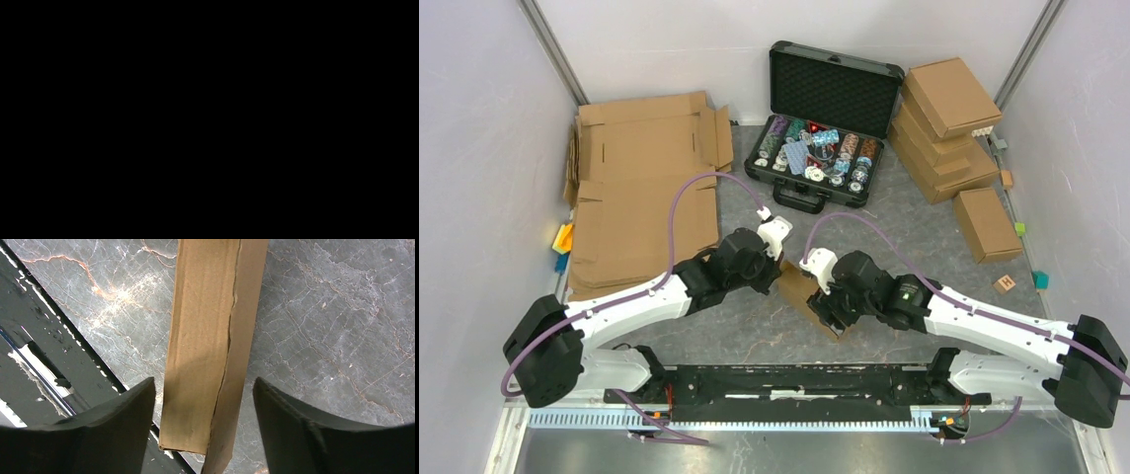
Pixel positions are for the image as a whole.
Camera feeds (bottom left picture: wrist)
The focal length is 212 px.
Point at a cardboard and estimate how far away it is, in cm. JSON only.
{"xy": [211, 337], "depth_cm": 12.3}
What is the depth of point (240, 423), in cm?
24.2
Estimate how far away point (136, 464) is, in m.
0.101
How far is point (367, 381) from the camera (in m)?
0.231
